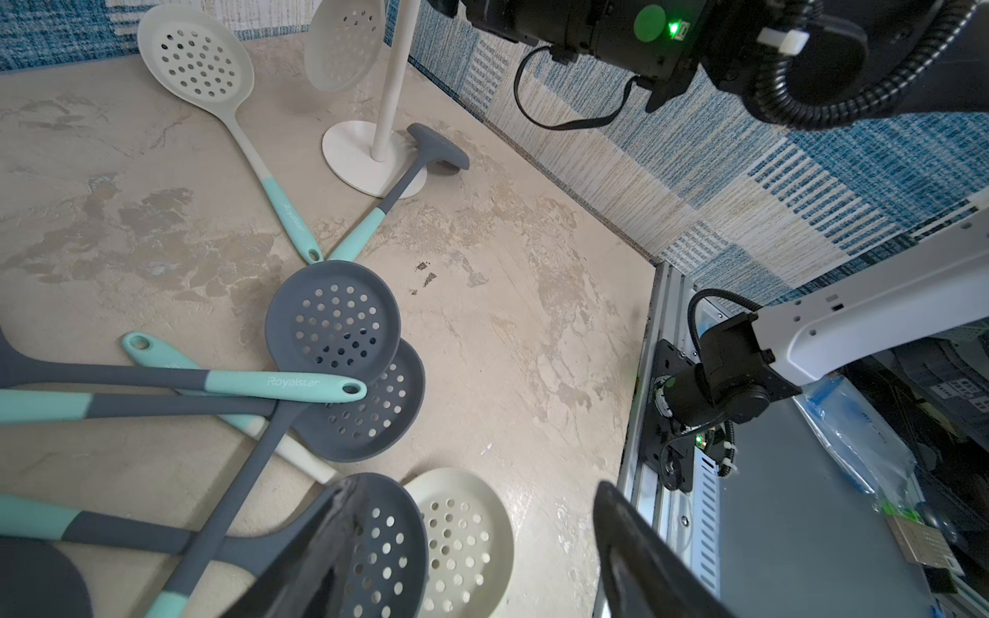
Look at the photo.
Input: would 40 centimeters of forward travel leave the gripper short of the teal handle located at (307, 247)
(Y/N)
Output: N.
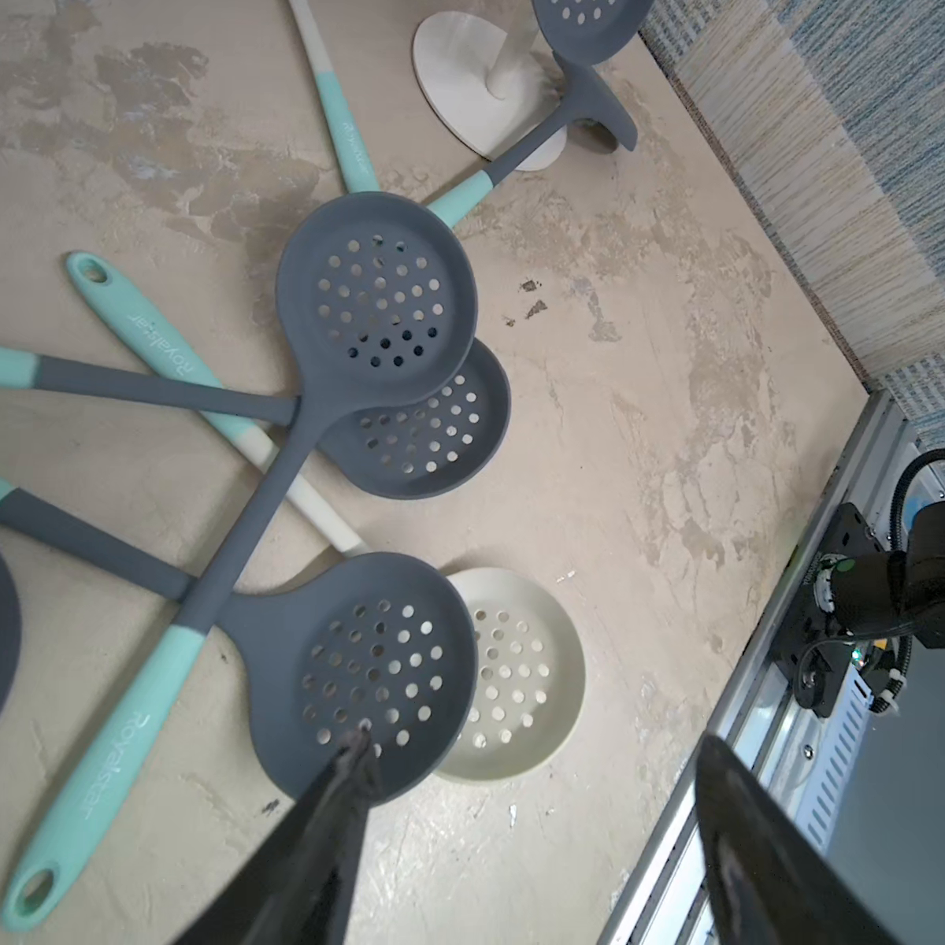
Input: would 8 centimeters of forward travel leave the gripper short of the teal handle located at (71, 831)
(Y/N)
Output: N.
